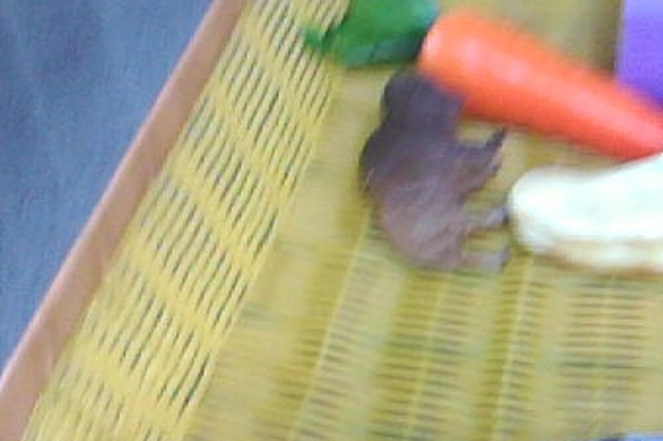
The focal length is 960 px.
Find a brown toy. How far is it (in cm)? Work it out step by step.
Pixel: (418, 171)
Opposite edges: (361, 174), (497, 168)
Size in pixels = sqrt((497 - 361)^2 + (174 - 168)^2) = 136 px
True size ≈ 5.9 cm
Distance = focal length * true size / size in pixels = 960 * 5.9 / 136 = 41.6 cm
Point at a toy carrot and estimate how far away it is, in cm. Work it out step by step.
Pixel: (514, 81)
Opposite edges: (473, 114), (519, 30)
Size in pixels = sqrt((519 - 473)^2 + (114 - 30)^2) = 96 px
True size ≈ 4.2 cm
Distance = focal length * true size / size in pixels = 960 * 4.2 / 96 = 42.0 cm
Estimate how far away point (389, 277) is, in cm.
39.0
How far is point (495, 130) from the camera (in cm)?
44.4
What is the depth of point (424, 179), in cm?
39.6
